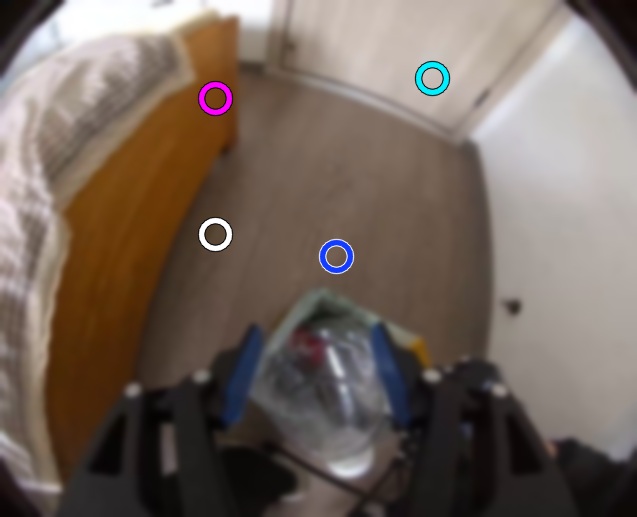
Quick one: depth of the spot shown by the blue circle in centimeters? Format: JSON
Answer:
{"value_cm": 62.6}
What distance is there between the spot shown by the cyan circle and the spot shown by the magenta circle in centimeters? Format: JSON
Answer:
{"value_cm": 77.9}
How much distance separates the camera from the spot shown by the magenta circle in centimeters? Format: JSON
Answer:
{"value_cm": 40.9}
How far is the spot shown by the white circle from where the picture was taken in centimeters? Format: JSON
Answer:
{"value_cm": 58.3}
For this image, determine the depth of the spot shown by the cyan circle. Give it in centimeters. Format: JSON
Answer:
{"value_cm": 63.9}
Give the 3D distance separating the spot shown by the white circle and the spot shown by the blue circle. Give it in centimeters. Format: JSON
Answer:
{"value_cm": 31.5}
